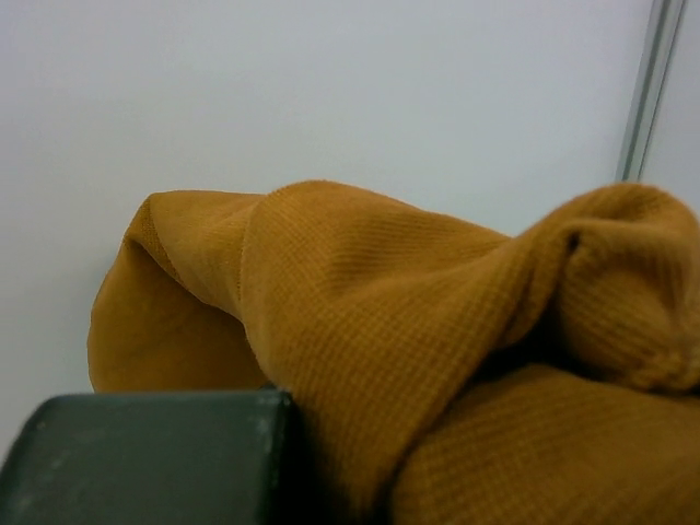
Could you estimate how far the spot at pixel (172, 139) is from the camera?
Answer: It's about 9.9 in away.
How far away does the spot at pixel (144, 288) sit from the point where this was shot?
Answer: 5.9 in, roughly.
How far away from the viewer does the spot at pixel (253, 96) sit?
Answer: Estimated at 10.7 in.
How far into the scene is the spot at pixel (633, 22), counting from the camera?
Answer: 21.3 in, roughly.
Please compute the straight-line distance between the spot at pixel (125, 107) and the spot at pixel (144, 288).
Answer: I get 5.3 in.
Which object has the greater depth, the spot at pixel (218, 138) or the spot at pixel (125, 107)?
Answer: Looks like the spot at pixel (218, 138).
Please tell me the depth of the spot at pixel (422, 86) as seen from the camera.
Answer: It's roughly 14.1 in from the lens.
